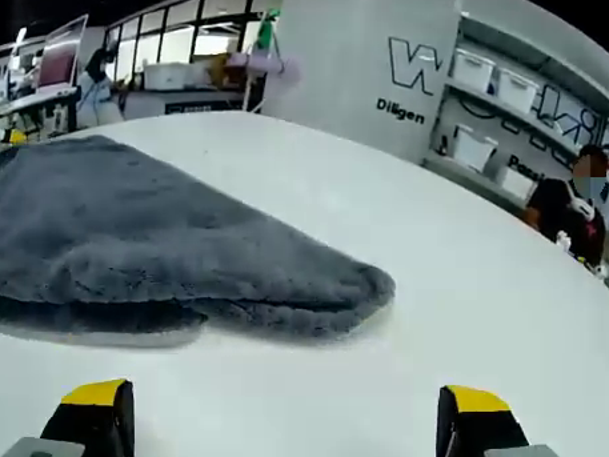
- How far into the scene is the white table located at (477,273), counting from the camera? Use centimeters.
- 31.9 cm.
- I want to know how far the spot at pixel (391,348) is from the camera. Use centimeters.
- 18.5 cm.
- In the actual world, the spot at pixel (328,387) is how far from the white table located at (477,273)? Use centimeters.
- 27.7 cm.
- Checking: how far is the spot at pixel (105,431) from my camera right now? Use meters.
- 0.054 m.
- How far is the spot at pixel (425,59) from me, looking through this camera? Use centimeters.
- 201.6 cm.
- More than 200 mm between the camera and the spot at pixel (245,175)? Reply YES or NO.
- YES.
